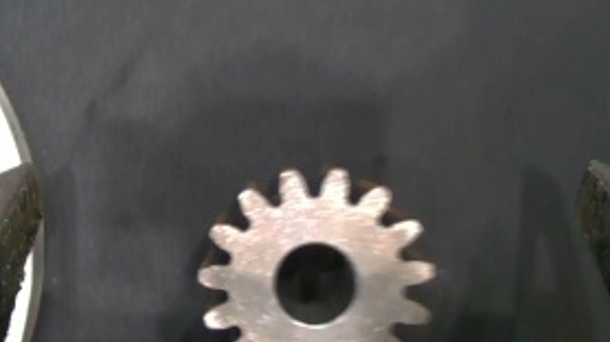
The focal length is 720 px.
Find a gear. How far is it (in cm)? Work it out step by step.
Pixel: (328, 224)
Endpoints: (209, 288), (431, 278)
Size in the image = √((431 − 209)² + (288 − 278)²) = 222 px
Actual size ≈ 4.3 cm
Distance = focal length × actual size ÷ size in the image = 720 × 4.3 ÷ 222 = 13.9 cm
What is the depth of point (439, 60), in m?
0.147
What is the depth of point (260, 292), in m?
0.140
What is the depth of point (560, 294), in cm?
15.1
